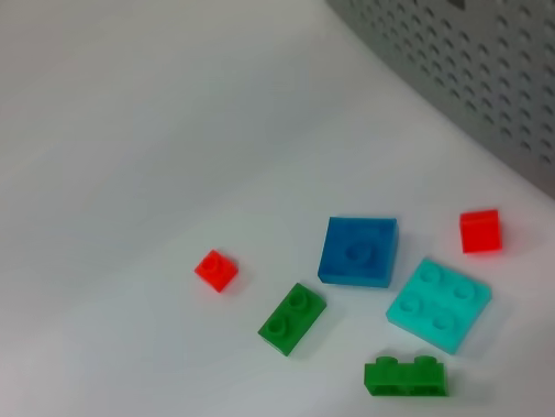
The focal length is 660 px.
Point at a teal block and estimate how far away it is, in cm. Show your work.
Pixel: (439, 305)
Opposite edges: (405, 286), (472, 321)
Apparent size = √((472 - 405)² + (321 - 286)²) = 76 px
Actual size ≈ 3.1 cm
Depth = focal length · actual size / apparent size = 660 · 3.1 / 76 = 26.9 cm
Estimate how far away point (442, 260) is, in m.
0.301
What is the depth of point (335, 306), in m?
0.313
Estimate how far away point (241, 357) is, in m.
0.322
